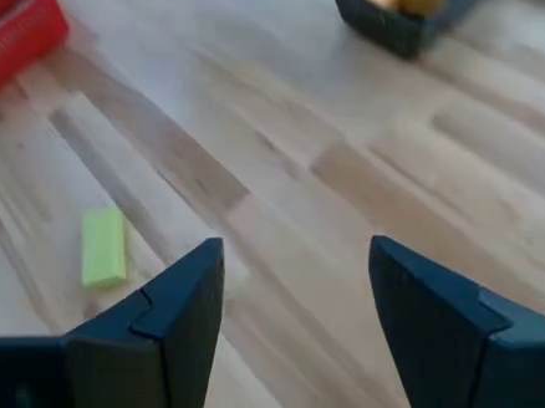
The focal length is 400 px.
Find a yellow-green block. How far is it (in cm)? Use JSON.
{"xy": [103, 220], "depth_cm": 32.4}
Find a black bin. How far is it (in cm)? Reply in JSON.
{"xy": [400, 32], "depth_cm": 34.1}
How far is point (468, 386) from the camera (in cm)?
6.2
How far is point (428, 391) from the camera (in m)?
0.075
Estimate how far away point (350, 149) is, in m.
0.326
